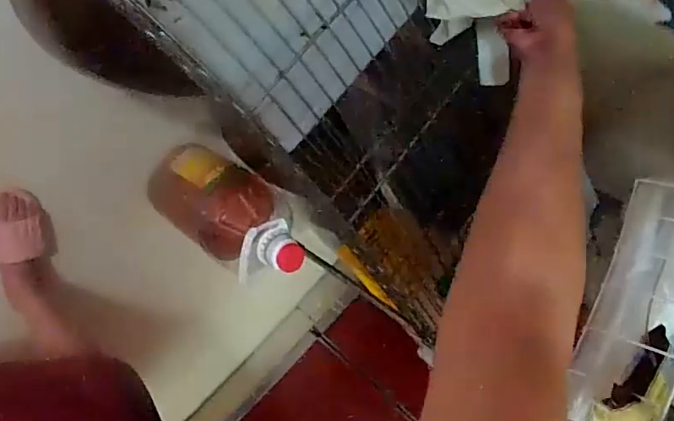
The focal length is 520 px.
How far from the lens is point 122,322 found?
3.508 feet

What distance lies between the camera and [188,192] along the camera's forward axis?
2.599 feet

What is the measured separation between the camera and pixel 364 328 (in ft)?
3.960

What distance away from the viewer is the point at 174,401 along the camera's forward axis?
1151 millimetres

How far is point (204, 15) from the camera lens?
364mm

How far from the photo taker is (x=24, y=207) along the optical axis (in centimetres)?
72.8

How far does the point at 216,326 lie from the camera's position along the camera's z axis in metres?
1.185

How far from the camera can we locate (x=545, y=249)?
28.8cm
